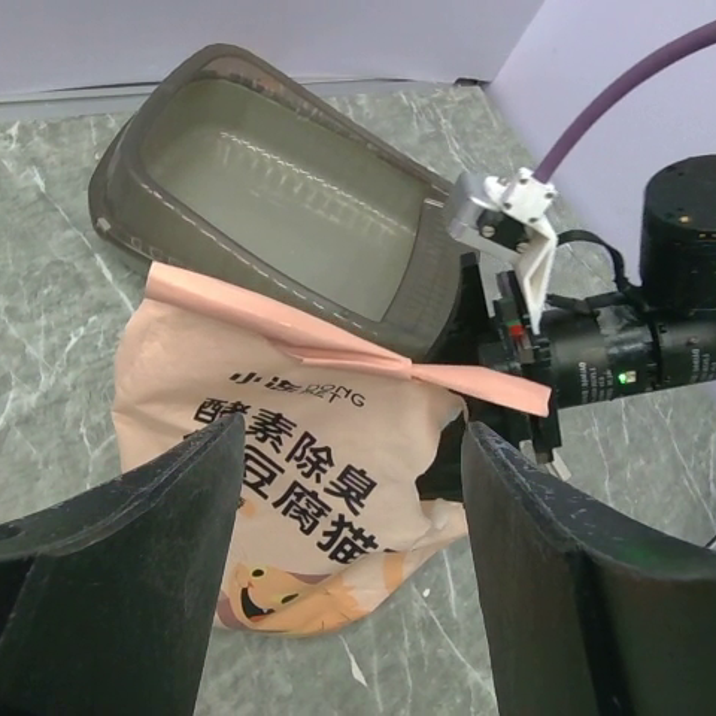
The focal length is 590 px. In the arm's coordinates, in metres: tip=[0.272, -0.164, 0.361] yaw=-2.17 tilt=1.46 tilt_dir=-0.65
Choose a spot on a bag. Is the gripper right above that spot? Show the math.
Bag: at (345, 418)
Where the gripper would land: (186, 621)
Error right in the image: about 0.039 m
Error up in the image: about 0.068 m
Image right, in the arm's axes = (cos(yaw), sin(yaw)) = (cos(-2.17), sin(-2.17)) = (-0.564, -0.826)
Image up, in the arm's axes = (-sin(yaw), cos(yaw)) = (0.826, -0.564)
Move = error right * image right + error up * image up = 0.039 * (-0.564, -0.826) + 0.068 * (0.826, -0.564) = (0.034, -0.071) m
New position = tip + move = (0.272, -0.164) + (0.034, -0.071) = (0.306, -0.235) m
Distance to move = sqrt(0.034^2 + (-0.071)^2) = 0.079 m
Lined up (within 0.02 m)? 0.079 >= 0.02, so no
